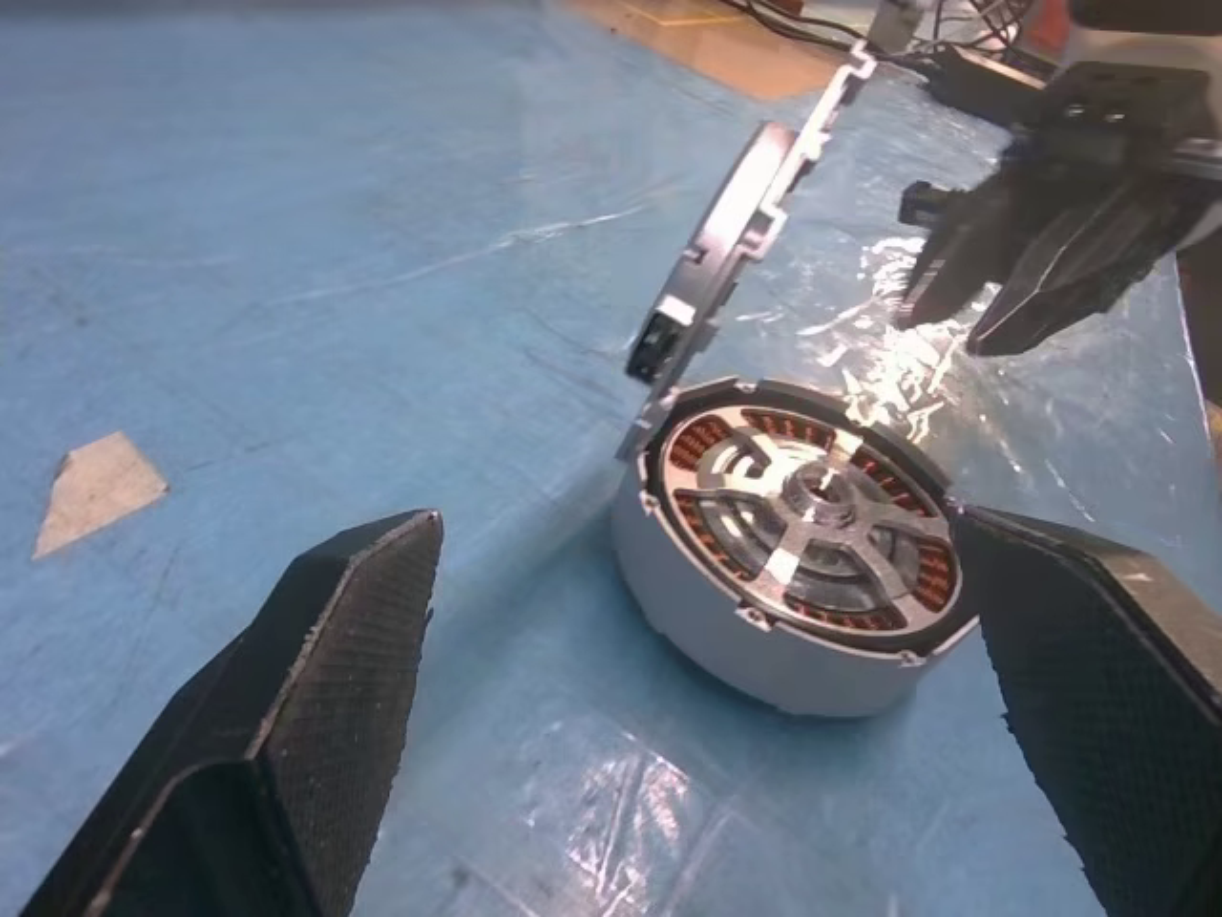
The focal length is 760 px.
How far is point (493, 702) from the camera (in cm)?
15.0
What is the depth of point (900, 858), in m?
0.15
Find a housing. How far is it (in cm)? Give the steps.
Pixel: (745, 639)
Edge pixels: (634, 446), (949, 648)
Size in the image = √((949 − 634)² + (648 − 446)²) = 374 px
True size ≈ 7.8 cm
Distance = focal length × true size / size in the image = 760 × 7.8 / 374 = 15.9 cm
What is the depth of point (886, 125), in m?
0.59
